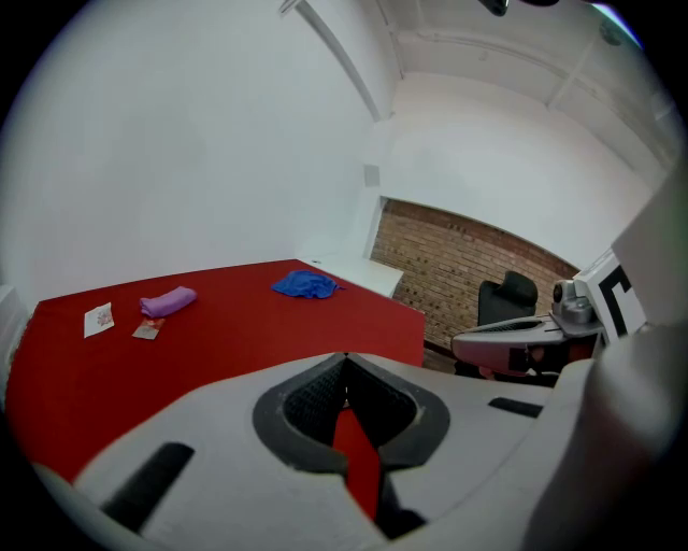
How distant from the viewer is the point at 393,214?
1.655m

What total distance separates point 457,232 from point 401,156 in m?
0.943

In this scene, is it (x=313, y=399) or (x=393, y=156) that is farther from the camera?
(x=393, y=156)

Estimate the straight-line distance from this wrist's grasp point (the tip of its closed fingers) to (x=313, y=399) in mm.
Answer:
49

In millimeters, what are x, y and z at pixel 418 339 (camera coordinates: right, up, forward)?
(244, -214, 486)

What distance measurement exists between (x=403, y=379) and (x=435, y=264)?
1745mm

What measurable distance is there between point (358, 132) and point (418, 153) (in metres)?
0.640

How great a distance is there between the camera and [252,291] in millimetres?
512

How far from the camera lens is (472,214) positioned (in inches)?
47.31

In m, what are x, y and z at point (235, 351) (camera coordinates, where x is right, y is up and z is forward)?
(-0.221, -0.157, 0.277)

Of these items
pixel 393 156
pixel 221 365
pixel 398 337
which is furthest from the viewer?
pixel 393 156

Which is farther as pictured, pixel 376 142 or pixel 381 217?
pixel 381 217

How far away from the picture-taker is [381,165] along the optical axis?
4.372 feet

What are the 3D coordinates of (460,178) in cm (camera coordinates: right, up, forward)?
(107.1, 88.9, 117.9)

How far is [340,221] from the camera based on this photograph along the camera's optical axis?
133.3cm

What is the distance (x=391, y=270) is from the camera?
4.685ft

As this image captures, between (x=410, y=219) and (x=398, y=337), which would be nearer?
(x=398, y=337)

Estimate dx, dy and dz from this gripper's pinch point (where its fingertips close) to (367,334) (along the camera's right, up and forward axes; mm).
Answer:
(59, -122, 347)

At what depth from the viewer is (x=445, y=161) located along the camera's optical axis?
1201 millimetres

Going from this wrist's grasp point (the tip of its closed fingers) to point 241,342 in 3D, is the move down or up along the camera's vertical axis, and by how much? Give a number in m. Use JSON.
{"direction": "down", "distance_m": 0.095}

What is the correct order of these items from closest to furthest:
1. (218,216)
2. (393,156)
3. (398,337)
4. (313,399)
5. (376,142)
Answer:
(313,399)
(398,337)
(218,216)
(376,142)
(393,156)

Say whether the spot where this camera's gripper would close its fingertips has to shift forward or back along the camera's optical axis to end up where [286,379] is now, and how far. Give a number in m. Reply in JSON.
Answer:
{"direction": "back", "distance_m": 0.042}

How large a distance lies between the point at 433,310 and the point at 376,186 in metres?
1.429

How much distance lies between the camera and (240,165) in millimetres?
513

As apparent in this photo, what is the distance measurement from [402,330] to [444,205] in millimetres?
1355

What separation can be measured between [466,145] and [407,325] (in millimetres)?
1760

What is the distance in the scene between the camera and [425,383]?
0.060 m
